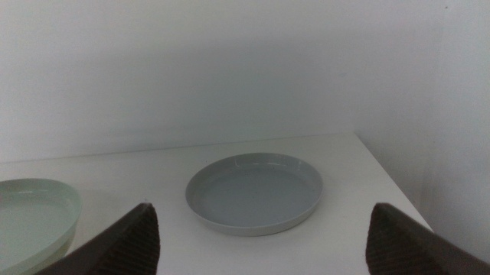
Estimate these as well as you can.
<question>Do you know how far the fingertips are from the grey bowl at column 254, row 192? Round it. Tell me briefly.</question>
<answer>About 37 cm straight-line.</answer>
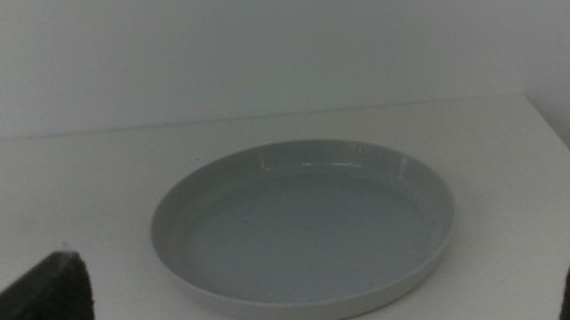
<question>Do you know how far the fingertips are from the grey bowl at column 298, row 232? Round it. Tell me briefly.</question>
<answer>About 37 cm straight-line.</answer>
